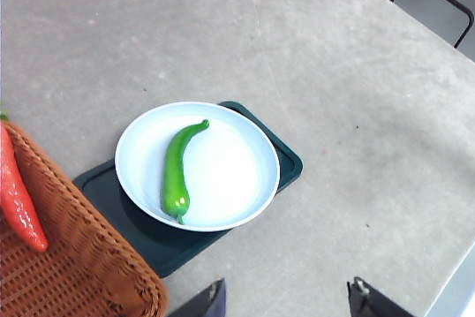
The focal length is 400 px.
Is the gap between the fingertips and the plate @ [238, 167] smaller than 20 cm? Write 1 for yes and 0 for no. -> 0
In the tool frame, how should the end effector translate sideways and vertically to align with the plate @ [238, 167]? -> 6.9 cm left / 6.4 cm down
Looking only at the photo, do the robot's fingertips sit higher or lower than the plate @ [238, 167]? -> lower
